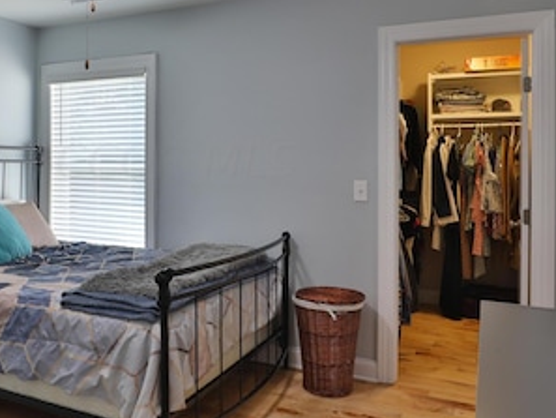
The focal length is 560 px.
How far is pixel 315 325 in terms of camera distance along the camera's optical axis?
130 inches

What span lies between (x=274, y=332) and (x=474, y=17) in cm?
218

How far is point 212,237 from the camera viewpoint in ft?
12.9

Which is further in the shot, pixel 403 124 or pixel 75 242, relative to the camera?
pixel 403 124

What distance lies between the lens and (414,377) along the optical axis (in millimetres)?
3700

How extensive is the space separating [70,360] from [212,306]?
708 mm

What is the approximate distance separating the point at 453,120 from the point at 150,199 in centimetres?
293

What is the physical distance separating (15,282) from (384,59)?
2.46 m

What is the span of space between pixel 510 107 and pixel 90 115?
11.9ft

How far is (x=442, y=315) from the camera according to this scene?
5208 mm

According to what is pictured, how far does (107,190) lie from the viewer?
4.25m

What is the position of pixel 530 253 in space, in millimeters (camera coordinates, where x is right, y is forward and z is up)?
(1311, 3337, -222)

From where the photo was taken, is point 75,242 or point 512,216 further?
point 512,216

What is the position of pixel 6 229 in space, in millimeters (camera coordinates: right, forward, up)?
(-1737, 3362, -138)

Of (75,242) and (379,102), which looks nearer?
(379,102)

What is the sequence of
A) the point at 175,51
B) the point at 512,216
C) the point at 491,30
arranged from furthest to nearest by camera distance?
the point at 512,216
the point at 175,51
the point at 491,30

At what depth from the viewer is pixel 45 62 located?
14.0 ft

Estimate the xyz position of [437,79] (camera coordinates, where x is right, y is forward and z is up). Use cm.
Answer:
(140, 536, 119)

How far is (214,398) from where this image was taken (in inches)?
126

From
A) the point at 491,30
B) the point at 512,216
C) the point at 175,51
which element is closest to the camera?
the point at 491,30

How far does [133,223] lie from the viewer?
4201 millimetres

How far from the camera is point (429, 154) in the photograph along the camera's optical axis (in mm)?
5105

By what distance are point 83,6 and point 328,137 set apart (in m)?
1.94
